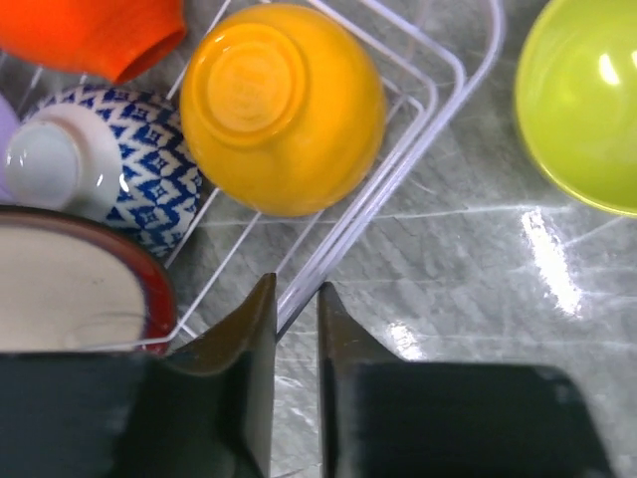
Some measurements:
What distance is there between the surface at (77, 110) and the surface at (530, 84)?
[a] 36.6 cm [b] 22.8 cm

[b]

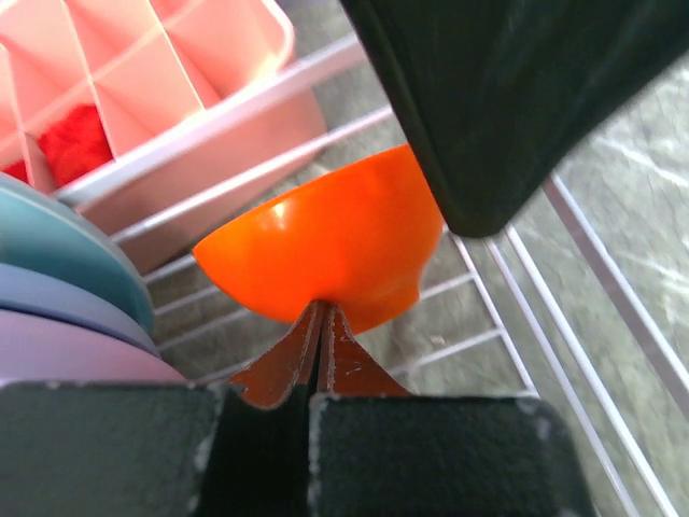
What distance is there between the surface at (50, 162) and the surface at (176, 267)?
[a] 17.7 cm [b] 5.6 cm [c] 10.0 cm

[c]

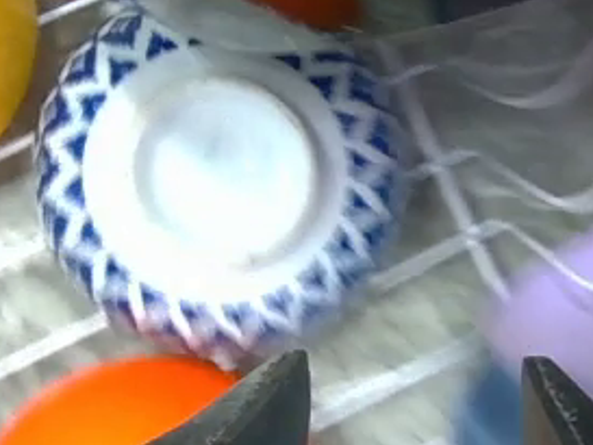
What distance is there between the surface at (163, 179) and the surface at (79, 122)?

2.7 cm

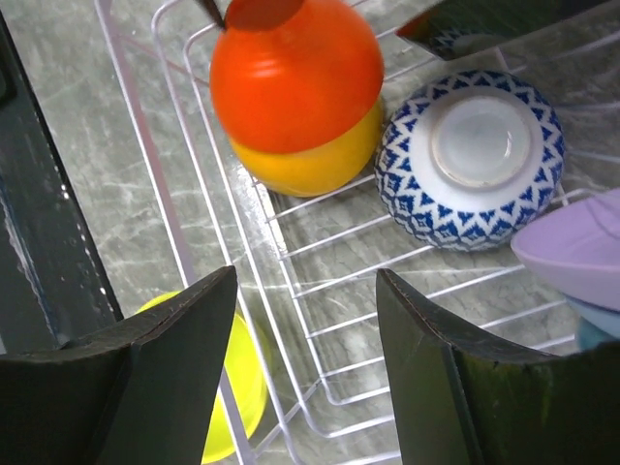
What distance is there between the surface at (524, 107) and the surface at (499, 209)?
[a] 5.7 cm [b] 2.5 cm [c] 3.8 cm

[a]

